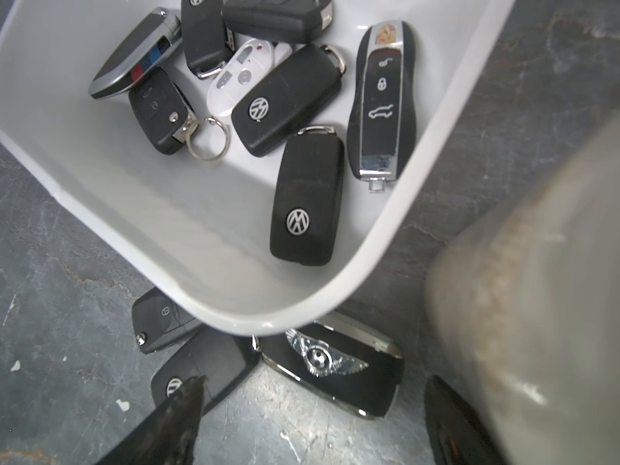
If detections are sorted by top-left-origin y in ascending order, which comes first, the black VW key located at x=310, y=173 or the black car key located at x=302, y=84?
Answer:
The black car key
Placing a thin print of this photo face up on a lightbox and looking down, which side would the storage box located at x=47, y=117 appear on: right or left?
Answer:
Left
